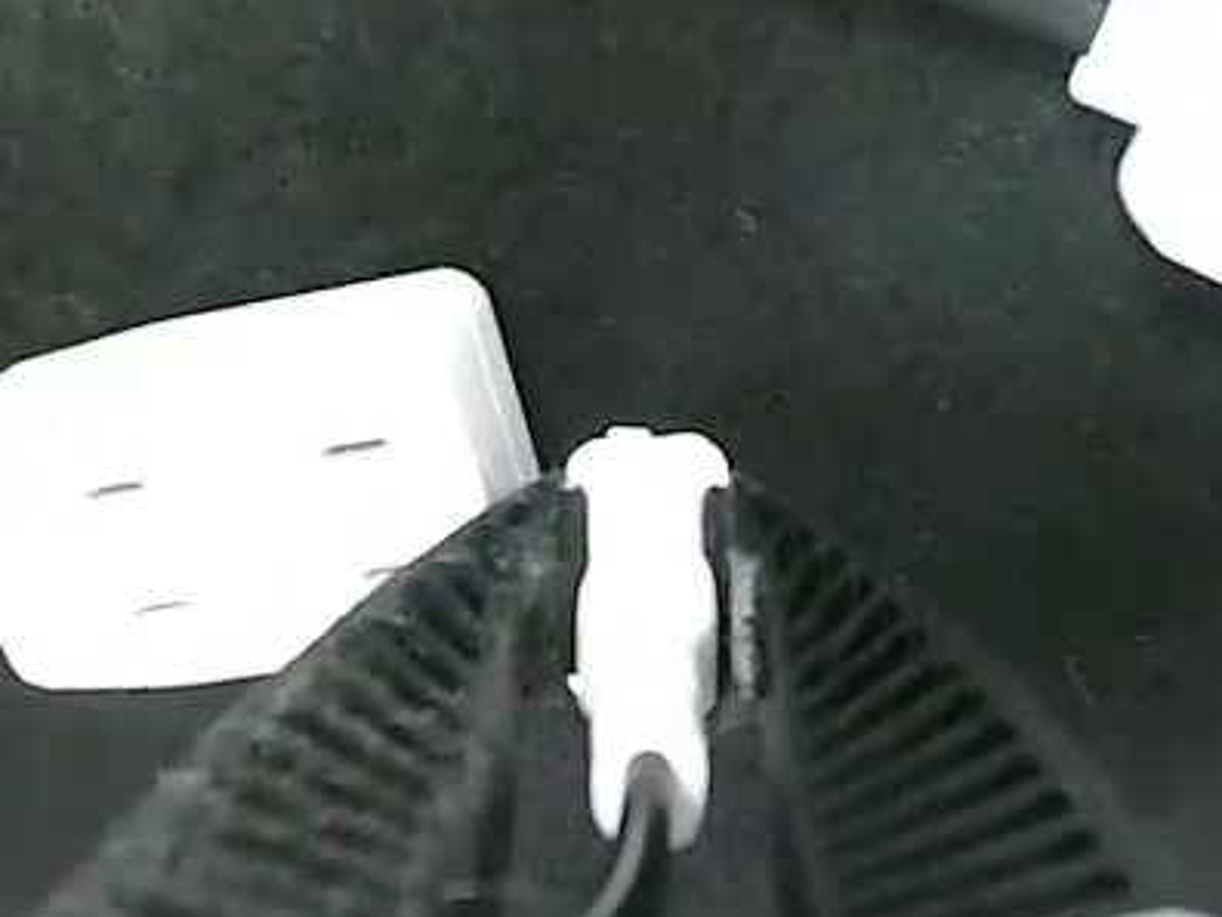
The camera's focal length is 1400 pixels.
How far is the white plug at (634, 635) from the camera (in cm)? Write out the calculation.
True size ≈ 1.2 cm
Opposite edges: (575, 632), (720, 640)
Size in pixels = √((720 − 575)² + (640 − 632)²) = 145 px
Distance = focal length × true size ÷ size in pixels = 1400 × 1.2 ÷ 145 = 11.6 cm
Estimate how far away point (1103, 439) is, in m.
0.128
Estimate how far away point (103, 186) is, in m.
0.126
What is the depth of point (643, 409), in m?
0.130
